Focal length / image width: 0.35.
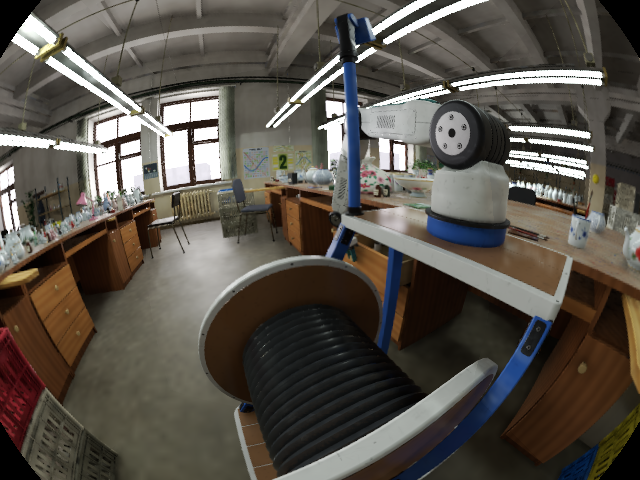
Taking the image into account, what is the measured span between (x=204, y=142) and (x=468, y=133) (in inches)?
210.43

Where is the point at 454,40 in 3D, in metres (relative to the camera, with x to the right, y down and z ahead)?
(2.562, -3.800, 2.416)

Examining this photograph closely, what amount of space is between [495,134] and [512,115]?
11.410 m

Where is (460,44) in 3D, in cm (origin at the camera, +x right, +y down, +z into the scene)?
(275.1, -382.8, 248.2)

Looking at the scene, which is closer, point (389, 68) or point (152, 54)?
point (152, 54)

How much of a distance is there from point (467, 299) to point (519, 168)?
47.424ft

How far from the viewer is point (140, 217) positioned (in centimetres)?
276.6

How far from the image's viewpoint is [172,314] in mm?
1399

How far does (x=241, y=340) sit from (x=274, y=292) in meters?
0.157

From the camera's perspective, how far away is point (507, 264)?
23.6cm

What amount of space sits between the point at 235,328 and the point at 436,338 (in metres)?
1.190

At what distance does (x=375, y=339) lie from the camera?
696 millimetres

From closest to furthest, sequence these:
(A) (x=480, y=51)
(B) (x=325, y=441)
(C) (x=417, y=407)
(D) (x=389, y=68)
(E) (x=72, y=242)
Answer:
1. (C) (x=417, y=407)
2. (B) (x=325, y=441)
3. (E) (x=72, y=242)
4. (A) (x=480, y=51)
5. (D) (x=389, y=68)

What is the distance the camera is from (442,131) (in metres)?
0.321

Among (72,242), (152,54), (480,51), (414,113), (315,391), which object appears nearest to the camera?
(315,391)

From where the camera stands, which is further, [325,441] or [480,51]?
[480,51]

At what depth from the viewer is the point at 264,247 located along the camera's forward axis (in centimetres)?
282.5

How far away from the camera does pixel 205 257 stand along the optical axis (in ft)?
8.312

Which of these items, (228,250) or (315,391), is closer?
(315,391)

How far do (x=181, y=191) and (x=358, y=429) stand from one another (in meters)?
5.175

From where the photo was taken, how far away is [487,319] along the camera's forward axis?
1187mm

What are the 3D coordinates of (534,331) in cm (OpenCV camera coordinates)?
(24.8, 10.6, 15.4)

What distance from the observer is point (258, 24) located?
2.417 m
